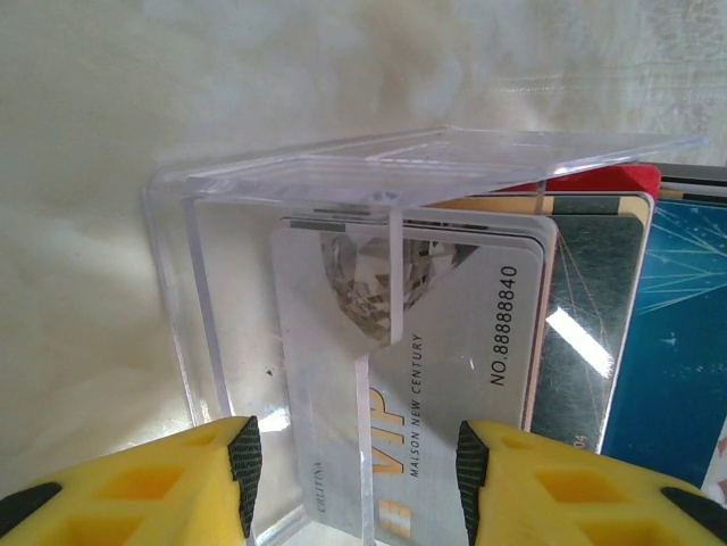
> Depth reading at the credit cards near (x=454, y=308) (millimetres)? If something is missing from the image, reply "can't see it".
86 millimetres.
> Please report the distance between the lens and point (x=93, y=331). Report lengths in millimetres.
83 millimetres.
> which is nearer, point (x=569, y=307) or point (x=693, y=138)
Point (x=569, y=307).
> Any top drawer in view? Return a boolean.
False
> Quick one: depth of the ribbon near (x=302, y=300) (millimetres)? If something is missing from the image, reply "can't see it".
can't see it
